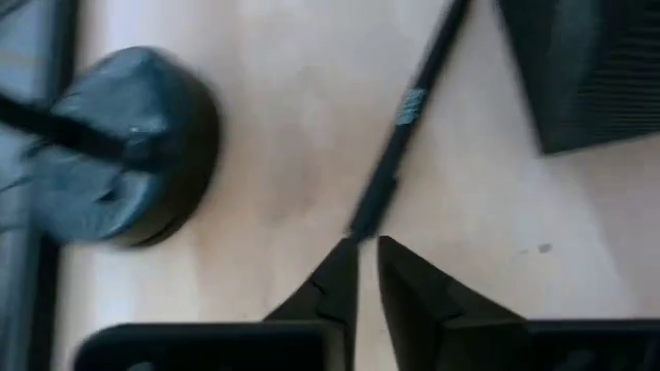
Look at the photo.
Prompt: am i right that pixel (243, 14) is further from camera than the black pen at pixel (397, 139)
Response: Yes.

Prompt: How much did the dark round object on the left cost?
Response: I can't tell its price from the photo.

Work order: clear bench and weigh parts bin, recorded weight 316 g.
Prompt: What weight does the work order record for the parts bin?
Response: 316 g

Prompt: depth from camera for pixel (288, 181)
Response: 17.9 cm.

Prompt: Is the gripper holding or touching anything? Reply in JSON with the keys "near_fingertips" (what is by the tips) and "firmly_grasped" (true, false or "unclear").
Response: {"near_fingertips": "one end of a thin black pen-like stick", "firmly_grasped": "unclear"}

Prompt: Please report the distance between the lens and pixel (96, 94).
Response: 21.4 cm.

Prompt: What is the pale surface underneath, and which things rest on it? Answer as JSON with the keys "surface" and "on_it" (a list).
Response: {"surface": "light-coloured tabletop", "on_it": ["dark round object", "thin black pen-like stick", "black object with a ridged side"]}

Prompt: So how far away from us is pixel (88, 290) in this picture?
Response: 21.7 cm.

